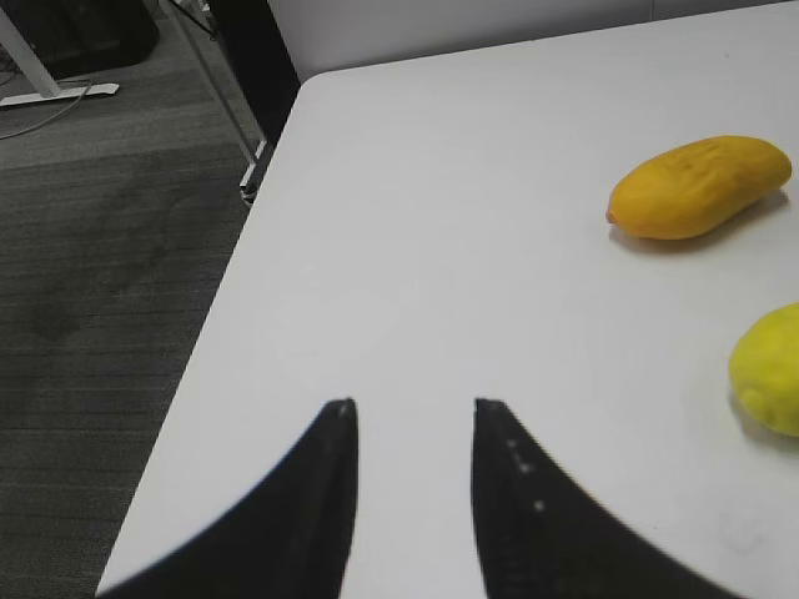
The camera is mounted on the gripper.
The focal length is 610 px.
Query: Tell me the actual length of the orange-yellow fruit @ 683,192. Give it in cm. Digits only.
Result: 10.7
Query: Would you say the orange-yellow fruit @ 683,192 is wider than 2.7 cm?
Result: yes
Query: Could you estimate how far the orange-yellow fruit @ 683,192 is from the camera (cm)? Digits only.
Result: 36.5
